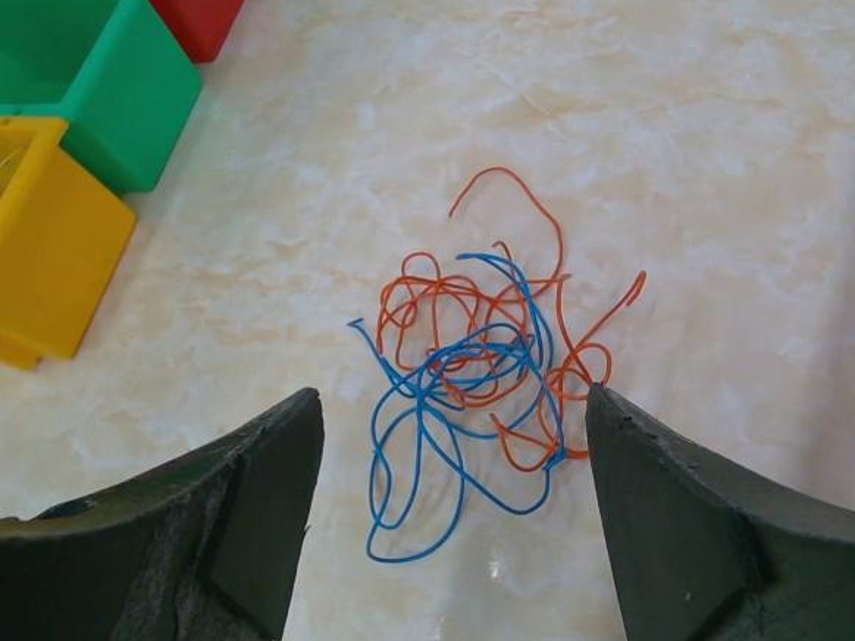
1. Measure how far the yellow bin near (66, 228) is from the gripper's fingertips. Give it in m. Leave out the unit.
0.284
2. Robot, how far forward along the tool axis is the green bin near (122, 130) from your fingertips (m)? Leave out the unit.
0.232
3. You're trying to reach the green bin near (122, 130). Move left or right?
left
